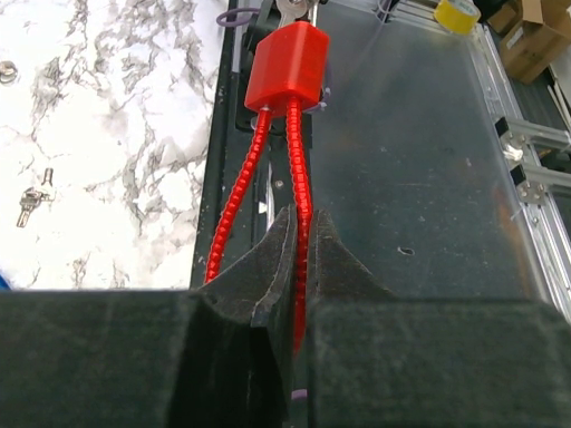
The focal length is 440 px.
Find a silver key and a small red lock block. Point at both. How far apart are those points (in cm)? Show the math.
Silver key: at (293, 5), depth ≈ 19.4 cm
Small red lock block: at (291, 55), depth ≈ 16.5 cm
Offset across the image ≈ 3.0 cm
Depth offset = 19.4 - 16.5 = 2.9 cm
Distance = sqrt(offset across the image^2 + depth offset^2) = sqrt(3.0^2 + 2.9^2) = 4.2 cm
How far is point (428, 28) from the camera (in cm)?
94.6
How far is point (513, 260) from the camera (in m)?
0.67
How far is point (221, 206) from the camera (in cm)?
54.3
